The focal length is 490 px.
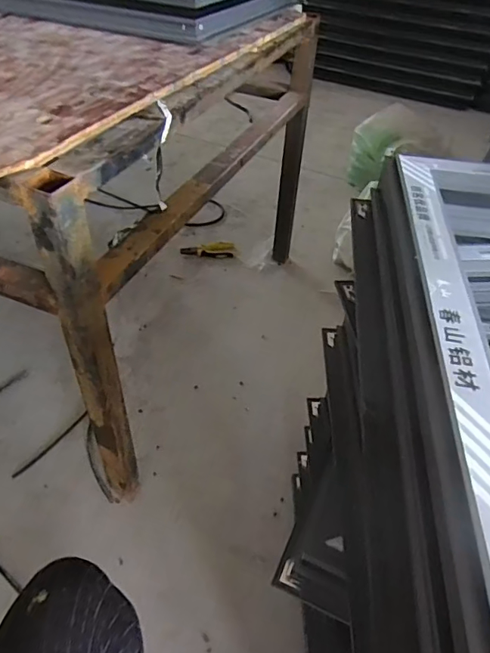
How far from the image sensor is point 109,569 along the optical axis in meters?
0.93

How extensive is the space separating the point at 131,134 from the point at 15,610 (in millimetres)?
575

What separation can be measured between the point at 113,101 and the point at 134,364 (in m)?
0.78

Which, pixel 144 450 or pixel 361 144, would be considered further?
pixel 361 144

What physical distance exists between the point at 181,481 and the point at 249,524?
0.631 ft

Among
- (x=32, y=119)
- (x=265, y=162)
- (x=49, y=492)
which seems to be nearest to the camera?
(x=32, y=119)

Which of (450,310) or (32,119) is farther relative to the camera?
(32,119)

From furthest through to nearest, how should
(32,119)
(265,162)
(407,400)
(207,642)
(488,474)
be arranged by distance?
(265,162) > (207,642) > (32,119) > (407,400) > (488,474)

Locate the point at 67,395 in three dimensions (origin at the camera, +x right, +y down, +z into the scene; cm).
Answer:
(-44.4, 17.3, 122.0)

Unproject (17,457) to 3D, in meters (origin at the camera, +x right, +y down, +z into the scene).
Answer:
(-0.520, 0.299, 1.111)

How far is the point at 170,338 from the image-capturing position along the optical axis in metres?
1.40

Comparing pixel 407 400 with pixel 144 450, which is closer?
pixel 407 400

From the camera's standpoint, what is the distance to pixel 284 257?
5.392 ft

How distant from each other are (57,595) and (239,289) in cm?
115.1

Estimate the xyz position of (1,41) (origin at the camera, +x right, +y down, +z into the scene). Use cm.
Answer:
(-42.3, -49.5, 84.8)

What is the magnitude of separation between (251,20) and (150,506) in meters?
1.04

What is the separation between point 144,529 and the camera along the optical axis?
3.286 feet

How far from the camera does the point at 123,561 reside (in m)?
0.95

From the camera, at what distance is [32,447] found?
3.741 feet

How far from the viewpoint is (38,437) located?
1158mm

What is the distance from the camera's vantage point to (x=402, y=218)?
1.430 feet

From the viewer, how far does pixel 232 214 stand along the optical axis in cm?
187.5

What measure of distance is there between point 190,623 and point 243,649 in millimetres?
102
